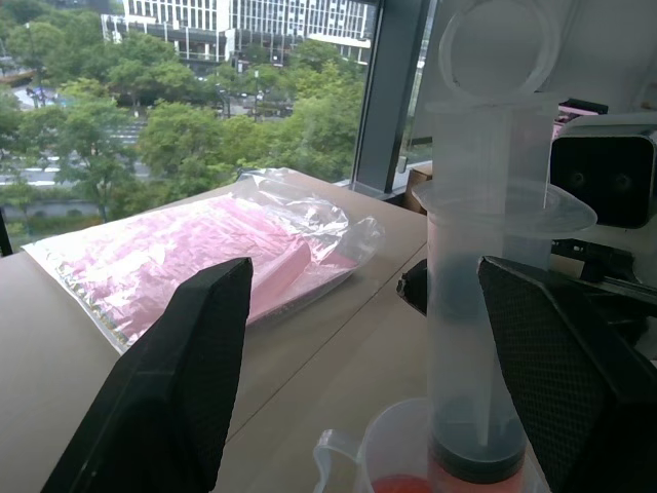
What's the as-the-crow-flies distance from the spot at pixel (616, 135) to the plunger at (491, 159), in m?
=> around 0.078 m
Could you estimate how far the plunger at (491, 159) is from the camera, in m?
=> around 0.109 m
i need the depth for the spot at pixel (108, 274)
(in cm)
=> around 44.4 cm
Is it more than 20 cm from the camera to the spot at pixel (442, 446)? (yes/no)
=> no
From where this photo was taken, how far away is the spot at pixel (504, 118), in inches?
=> around 4.1 in
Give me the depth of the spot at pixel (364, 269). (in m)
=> around 0.577 m
